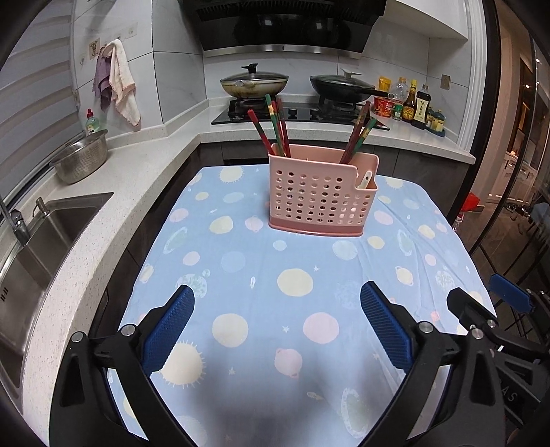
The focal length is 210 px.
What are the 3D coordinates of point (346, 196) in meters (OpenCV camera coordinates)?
(0.116, -0.044, 0.331)

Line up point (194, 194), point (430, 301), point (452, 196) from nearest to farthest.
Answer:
1. point (430, 301)
2. point (194, 194)
3. point (452, 196)

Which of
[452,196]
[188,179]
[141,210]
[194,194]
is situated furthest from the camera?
[452,196]

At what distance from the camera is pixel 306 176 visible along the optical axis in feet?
1.033

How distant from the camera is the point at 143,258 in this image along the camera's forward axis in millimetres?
405

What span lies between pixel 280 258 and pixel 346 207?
0.140 m

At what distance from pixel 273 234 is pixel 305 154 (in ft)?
0.510

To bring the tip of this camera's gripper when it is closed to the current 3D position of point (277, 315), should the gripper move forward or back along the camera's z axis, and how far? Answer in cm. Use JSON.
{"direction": "forward", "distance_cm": 13.8}

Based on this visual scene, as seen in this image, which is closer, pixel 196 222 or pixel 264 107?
pixel 196 222

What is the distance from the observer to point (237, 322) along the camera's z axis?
0.854ft

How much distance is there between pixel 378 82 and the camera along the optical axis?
985 millimetres

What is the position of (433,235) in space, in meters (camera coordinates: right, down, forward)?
(0.355, 0.028, 0.379)

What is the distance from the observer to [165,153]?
0.553 metres

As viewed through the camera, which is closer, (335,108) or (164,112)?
(164,112)

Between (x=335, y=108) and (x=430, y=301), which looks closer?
(x=430, y=301)

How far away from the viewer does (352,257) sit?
13.59 inches

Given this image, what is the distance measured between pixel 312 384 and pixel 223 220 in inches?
12.63

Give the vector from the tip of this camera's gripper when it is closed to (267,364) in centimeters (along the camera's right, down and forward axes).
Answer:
(-0.9, 13.9, 8.7)

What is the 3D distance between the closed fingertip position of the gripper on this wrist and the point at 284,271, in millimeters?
200

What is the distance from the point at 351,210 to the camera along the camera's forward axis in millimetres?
350

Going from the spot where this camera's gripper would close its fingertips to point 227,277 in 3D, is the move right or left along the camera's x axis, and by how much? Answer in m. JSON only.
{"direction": "left", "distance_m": 0.074}

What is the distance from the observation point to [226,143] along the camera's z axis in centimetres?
72.4

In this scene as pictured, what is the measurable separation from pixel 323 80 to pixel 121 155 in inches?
34.98

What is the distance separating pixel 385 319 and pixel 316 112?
2.826ft

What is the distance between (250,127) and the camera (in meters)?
0.710

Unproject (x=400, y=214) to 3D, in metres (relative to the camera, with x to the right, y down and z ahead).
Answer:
(0.293, -0.020, 0.434)

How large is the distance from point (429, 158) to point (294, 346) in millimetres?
944
